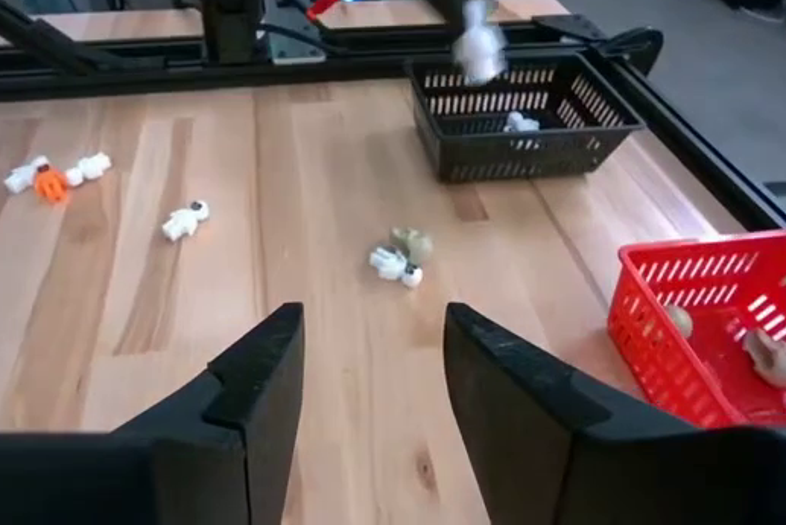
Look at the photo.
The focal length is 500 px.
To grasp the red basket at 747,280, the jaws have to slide right.
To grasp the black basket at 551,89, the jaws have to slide right.
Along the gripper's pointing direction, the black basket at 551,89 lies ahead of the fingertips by 36.2 cm.
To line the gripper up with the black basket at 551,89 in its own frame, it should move 17.8 cm to the right and 3.5 cm up.
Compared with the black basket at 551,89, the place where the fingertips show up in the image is lower.
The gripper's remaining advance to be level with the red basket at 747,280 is 17.2 cm.
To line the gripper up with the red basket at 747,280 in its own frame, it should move 23.4 cm to the right and 6.5 cm down.
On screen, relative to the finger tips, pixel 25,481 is lower.
